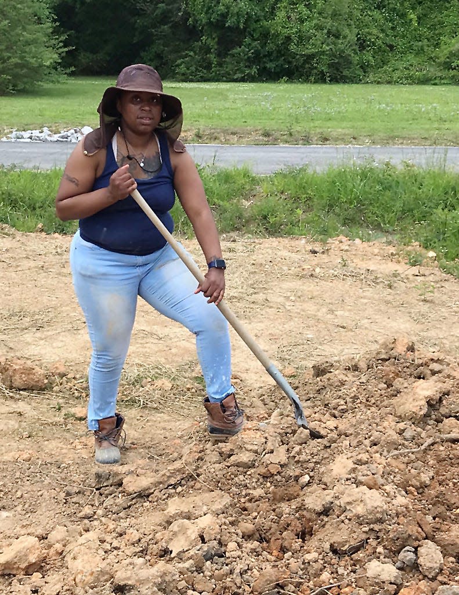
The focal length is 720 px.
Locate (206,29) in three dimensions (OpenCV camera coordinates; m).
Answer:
(-0.98, -11.63, 31.41)

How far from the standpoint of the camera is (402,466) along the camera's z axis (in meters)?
3.08

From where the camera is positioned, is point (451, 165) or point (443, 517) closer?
point (443, 517)

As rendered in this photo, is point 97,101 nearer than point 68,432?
No

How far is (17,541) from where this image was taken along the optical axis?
283 centimetres

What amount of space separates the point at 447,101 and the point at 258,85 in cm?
952

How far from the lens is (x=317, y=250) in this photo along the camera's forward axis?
7.36 metres

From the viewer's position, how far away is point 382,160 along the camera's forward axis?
10914mm

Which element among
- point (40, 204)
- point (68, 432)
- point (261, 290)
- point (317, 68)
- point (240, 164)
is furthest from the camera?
point (317, 68)

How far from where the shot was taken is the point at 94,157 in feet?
9.82

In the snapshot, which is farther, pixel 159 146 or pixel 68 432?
pixel 68 432

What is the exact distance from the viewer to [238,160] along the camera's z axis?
1139 cm

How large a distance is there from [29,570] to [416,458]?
5.48 feet

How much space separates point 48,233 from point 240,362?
12.9ft

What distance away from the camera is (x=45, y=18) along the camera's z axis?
86.5 ft

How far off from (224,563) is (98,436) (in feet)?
3.78

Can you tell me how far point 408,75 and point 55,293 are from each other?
24.3 meters

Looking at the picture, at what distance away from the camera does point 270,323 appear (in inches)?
221

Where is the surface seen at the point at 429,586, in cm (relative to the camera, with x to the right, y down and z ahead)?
(68, 97, 243)

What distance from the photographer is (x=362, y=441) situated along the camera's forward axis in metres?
3.30

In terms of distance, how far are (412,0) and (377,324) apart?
29.5 meters

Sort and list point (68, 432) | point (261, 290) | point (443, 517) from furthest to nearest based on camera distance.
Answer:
point (261, 290)
point (68, 432)
point (443, 517)

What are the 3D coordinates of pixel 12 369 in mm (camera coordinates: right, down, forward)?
(-1361, 453, 4527)
